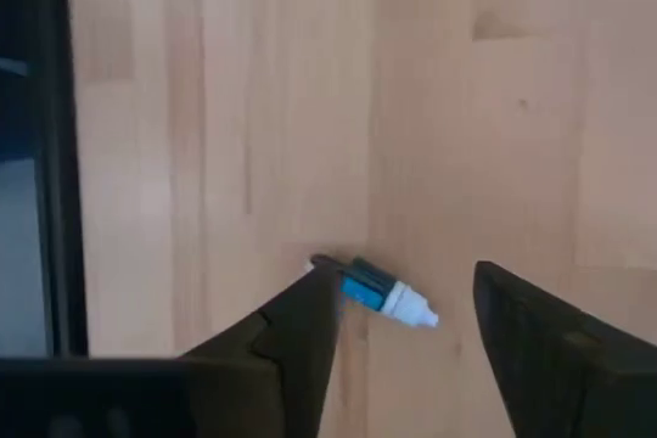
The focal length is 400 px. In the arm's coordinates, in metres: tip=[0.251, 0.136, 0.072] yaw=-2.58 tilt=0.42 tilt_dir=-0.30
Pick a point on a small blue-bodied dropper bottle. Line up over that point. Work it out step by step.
Small blue-bodied dropper bottle: at (377, 292)
Going straight down, the gripper lands at: (446, 250)
Gap right in the image ≈ -0.029 m
Gap up in the image ≈ -0.018 m
Image right, in the arm's axes = (cos(yaw), sin(yaw)) = (cos(-2.58), sin(-2.58)) = (-0.846, -0.533)
Image up, in the arm's axes = (-sin(yaw), cos(yaw)) = (0.533, -0.846)
Move = gap right × image right + gap up × image up = -0.029 × (-0.846, -0.533) + (-0.018) × (0.533, -0.846) = (0.015, 0.031) m
New position = tip + move = (0.251, 0.136) + (0.015, 0.031) = (0.266, 0.167) m
Length of the move = √(0.015² + 0.031²) = 0.034 m
Already lined up (within 0.02 m)? 0.034 ≥ 0.02, so no
